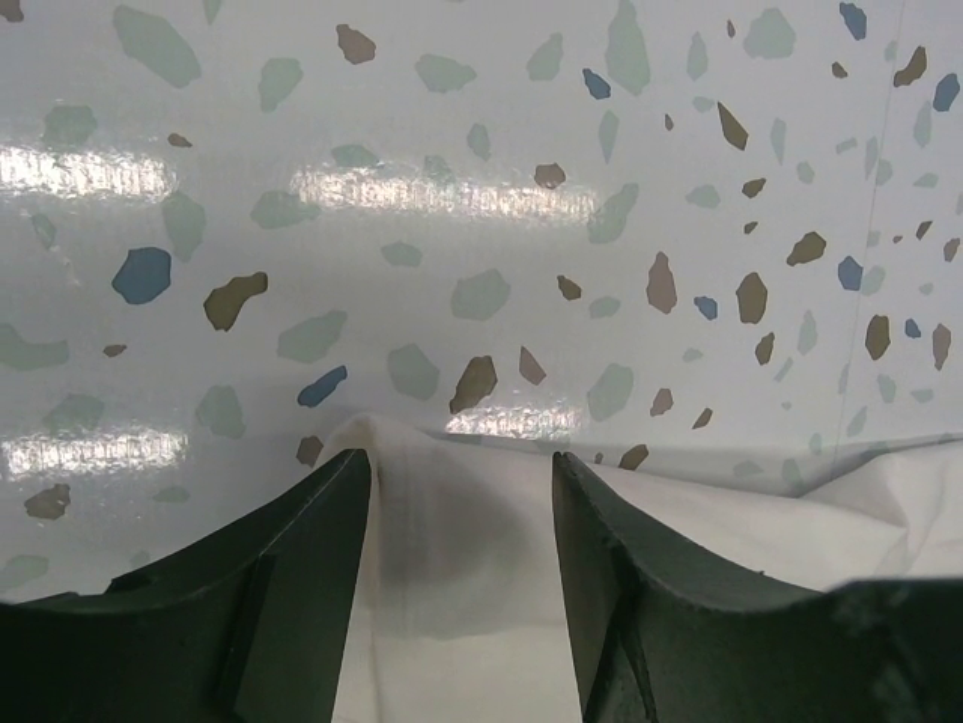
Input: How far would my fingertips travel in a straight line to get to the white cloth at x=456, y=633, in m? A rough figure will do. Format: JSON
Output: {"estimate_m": 0.07}
